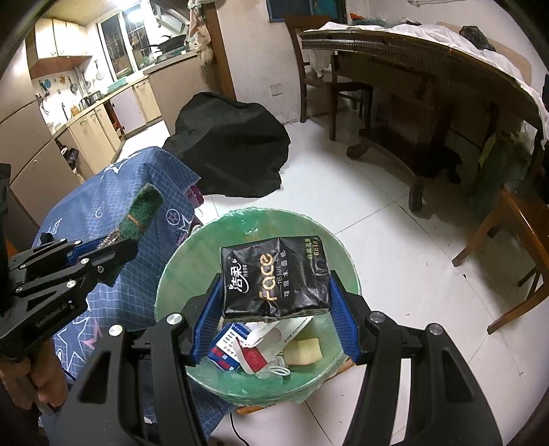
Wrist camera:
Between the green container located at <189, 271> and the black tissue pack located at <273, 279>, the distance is 221 mm.
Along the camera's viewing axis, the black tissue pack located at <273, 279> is 110 mm out.
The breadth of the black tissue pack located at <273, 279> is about 57 mm.
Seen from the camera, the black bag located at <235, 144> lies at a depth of 1101 mm.
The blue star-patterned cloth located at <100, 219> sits 301 mm from the camera.
